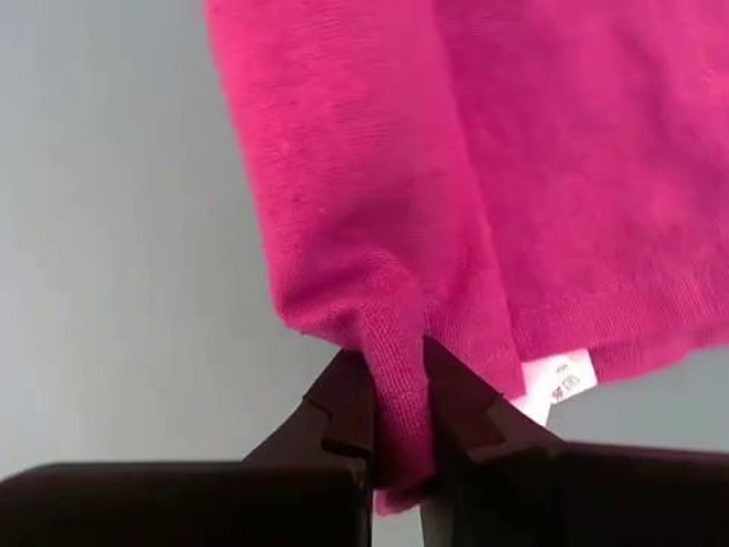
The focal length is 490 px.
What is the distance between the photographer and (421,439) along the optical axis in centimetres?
8.0

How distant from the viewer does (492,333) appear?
121 mm

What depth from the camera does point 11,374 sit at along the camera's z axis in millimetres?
181

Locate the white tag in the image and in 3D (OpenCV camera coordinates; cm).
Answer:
[555,382], at (5.2, 3.0, 14.0)

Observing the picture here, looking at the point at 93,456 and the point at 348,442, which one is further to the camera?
the point at 93,456

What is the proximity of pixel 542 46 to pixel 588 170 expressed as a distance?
0.114 ft

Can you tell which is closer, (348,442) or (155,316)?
(348,442)

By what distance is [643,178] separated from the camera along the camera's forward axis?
135 millimetres

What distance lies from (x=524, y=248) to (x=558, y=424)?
58 mm

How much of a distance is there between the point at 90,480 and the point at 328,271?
0.228ft

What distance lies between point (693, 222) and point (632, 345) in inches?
1.42

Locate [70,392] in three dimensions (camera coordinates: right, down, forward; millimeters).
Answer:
(-112, 45, 178)

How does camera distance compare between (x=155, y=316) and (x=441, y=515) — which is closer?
(x=441, y=515)

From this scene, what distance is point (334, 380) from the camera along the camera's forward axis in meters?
0.08

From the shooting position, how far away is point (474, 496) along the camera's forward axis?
62 millimetres

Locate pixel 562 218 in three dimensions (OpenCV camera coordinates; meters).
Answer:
(0.053, -0.015, 0.136)

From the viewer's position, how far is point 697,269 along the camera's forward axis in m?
0.14

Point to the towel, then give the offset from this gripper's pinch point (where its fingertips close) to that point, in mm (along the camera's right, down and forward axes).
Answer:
(479,183), offset (27, -43, 24)

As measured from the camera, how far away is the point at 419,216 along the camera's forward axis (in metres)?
0.11
